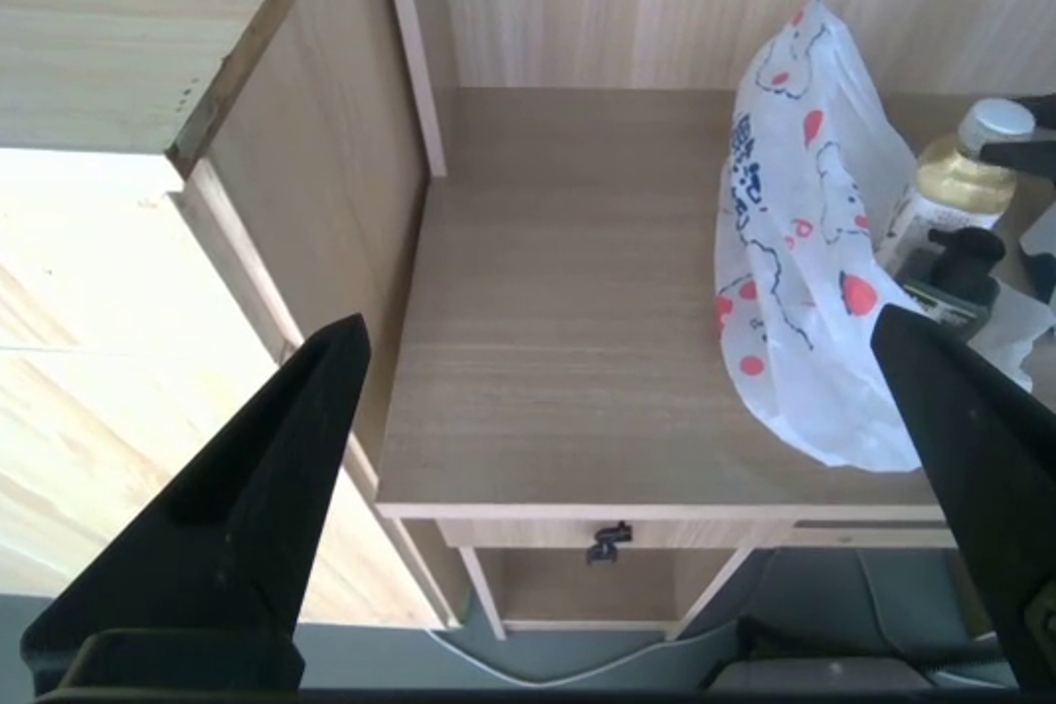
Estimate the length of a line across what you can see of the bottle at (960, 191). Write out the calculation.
Real span: about 6.0 cm
Edge pixels: (917, 171), (1003, 211)
Span in the image = sqrt((1003 - 917)^2 + (211 - 171)^2) = 95 px
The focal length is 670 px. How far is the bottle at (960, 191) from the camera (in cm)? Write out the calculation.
Depth = focal length * real span / span in the image = 670 * 6.0 / 95 = 42.3 cm
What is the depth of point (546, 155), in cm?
66.6
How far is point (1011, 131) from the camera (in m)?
0.411
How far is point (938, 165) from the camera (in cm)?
44.7
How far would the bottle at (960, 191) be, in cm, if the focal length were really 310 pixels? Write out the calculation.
Depth = focal length * real span / span in the image = 310 * 6.0 / 95 = 19.6 cm
